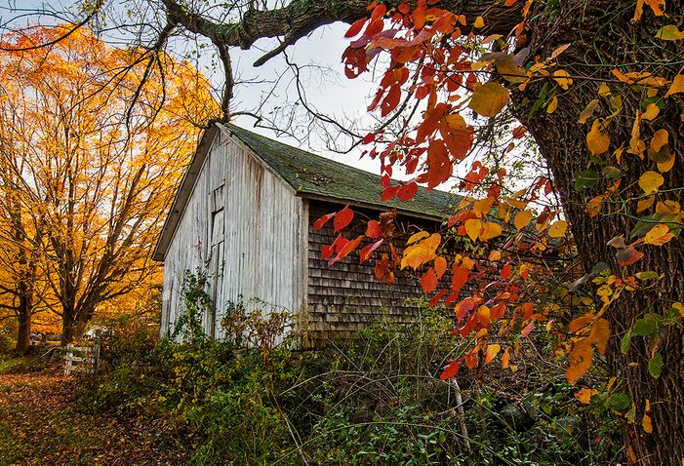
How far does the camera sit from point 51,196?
10352 mm

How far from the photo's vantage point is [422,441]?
332 centimetres

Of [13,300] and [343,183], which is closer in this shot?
[343,183]

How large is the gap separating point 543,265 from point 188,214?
858cm

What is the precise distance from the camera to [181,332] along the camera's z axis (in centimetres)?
924

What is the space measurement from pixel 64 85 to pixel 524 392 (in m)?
10.4

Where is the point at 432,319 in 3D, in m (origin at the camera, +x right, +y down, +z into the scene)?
(1.12, 1.07, 5.56)

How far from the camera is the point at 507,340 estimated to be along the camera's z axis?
368cm

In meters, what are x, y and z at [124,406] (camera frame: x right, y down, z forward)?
(-3.20, 2.55, 6.40)

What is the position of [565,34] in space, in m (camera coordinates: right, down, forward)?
(0.87, -0.78, 1.81)

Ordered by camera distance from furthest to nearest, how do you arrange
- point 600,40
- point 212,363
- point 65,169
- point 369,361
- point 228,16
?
point 65,169, point 212,363, point 369,361, point 228,16, point 600,40

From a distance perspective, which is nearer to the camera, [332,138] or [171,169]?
[332,138]

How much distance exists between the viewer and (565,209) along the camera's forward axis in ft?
6.26

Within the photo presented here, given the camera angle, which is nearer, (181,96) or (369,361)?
(369,361)

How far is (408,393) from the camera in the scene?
158 inches

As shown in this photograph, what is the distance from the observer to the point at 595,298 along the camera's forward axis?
1.82 m

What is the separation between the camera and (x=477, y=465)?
3440 mm

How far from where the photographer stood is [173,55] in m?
4.92

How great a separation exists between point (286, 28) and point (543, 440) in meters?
4.03

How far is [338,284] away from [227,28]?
403cm

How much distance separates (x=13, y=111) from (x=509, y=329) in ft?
36.0

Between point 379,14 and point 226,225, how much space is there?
771 centimetres

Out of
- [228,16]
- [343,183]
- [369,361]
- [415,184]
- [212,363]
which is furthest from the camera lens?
[343,183]
